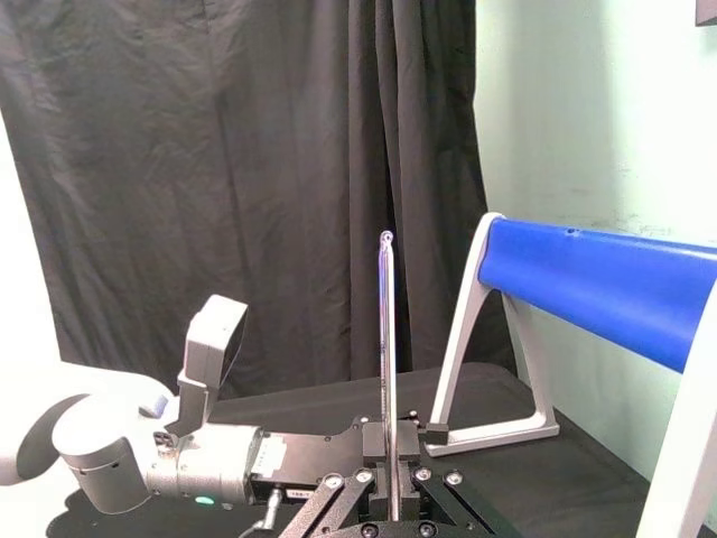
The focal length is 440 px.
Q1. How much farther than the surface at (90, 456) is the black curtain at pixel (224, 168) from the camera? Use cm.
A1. approx. 89.7 cm

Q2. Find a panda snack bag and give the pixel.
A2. not in the image

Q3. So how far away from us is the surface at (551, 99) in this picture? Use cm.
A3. approx. 95.0 cm

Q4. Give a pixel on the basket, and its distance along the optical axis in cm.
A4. no basket visible

